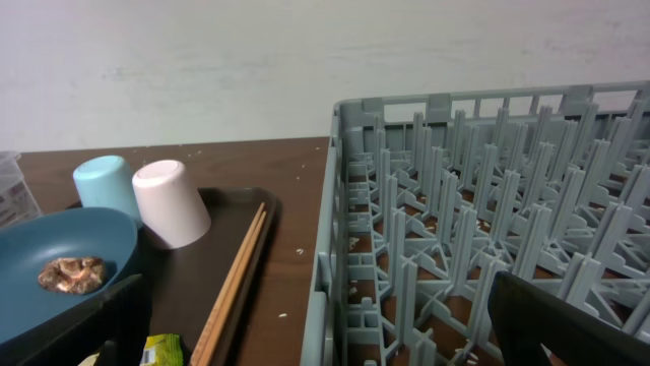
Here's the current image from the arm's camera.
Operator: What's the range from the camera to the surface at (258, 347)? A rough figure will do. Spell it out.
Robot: Twenty-six centimetres.
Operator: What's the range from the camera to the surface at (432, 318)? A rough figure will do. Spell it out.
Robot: Twenty-six centimetres.
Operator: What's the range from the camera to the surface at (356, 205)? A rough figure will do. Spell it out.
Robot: Forty-one centimetres.
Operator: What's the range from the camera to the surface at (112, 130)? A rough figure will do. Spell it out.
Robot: Sixty-four centimetres.
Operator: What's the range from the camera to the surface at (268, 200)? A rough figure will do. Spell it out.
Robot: Forty-three centimetres.
